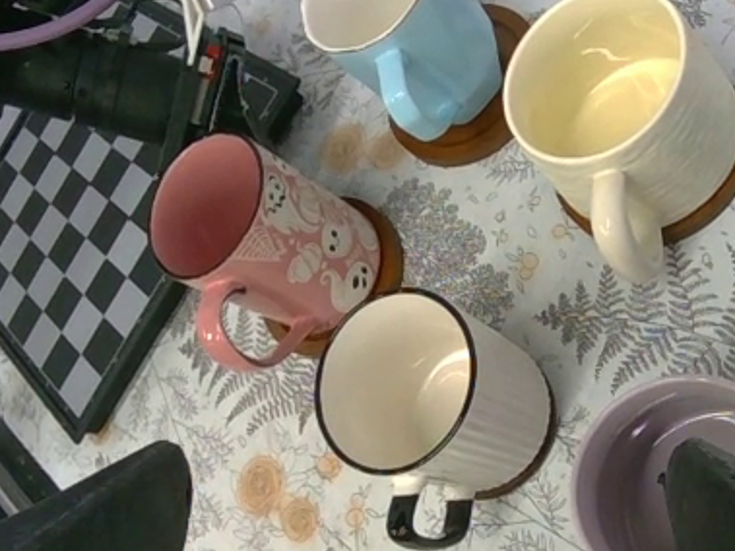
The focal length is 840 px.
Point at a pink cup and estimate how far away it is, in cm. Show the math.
Location: (262, 239)
Endpoints: (199, 299), (315, 184)
Size in pixels = √((315 − 199)² + (299 − 184)²) = 163 px
Actual size ≈ 9.3 cm
Depth = focal length × actual size / size in pixels = 840 × 9.3 / 163 = 47.9 cm
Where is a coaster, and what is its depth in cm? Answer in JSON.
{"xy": [474, 138], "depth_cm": 51.8}
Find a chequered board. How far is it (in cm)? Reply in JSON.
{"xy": [51, 268], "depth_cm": 69.5}
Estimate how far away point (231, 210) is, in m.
0.460
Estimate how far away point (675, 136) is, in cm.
38.0
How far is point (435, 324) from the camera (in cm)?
41.5
